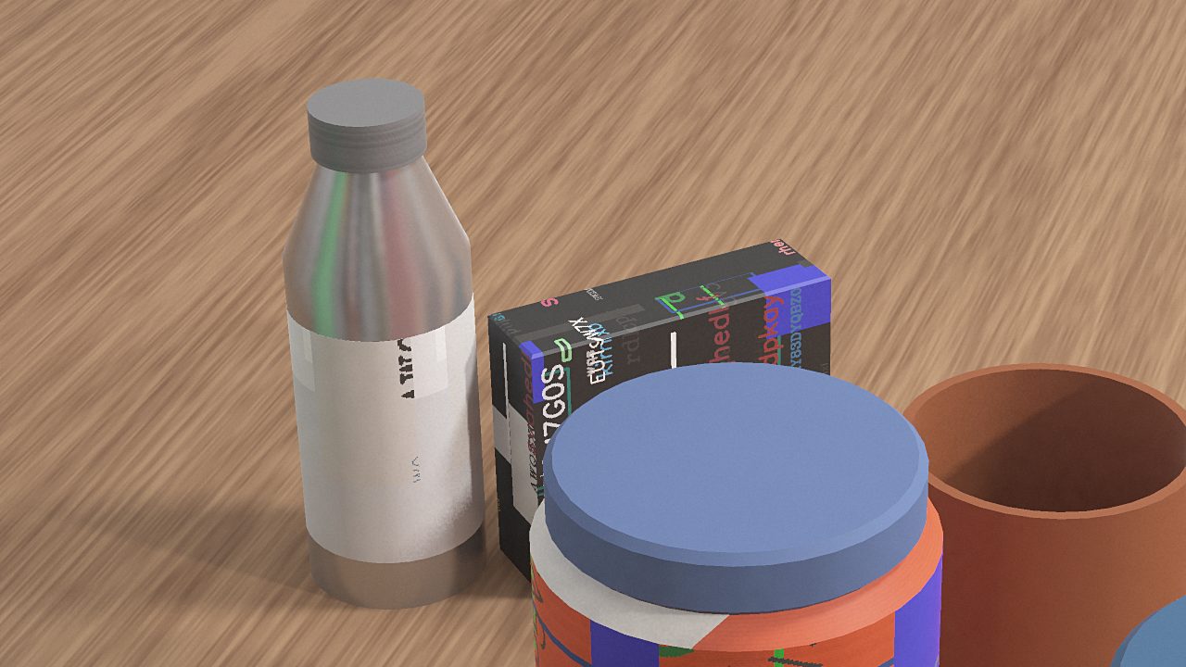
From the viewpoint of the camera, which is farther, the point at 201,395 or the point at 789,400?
the point at 201,395

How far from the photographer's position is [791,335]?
2.599 ft

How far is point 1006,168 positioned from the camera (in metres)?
1.02

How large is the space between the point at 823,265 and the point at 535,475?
0.21 metres

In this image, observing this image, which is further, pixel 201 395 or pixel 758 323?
pixel 201 395

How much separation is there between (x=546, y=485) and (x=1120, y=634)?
16.5cm

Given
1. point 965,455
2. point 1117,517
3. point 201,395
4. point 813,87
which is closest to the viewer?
point 1117,517

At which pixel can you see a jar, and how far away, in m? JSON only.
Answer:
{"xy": [736, 526], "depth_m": 0.587}

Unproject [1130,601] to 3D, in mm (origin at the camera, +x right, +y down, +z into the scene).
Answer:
(127, 63, 690)

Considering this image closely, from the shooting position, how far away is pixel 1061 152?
1.03 m

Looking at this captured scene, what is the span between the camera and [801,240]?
0.97m

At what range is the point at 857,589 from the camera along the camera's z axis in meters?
0.59

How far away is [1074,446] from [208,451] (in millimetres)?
266

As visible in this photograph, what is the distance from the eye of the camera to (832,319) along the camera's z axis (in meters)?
0.93

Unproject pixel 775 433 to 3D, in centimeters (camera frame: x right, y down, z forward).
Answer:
(3.9, 2.1, 61.9)

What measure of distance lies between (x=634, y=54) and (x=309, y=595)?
1.237 feet

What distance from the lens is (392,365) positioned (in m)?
0.75

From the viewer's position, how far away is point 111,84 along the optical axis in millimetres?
1105
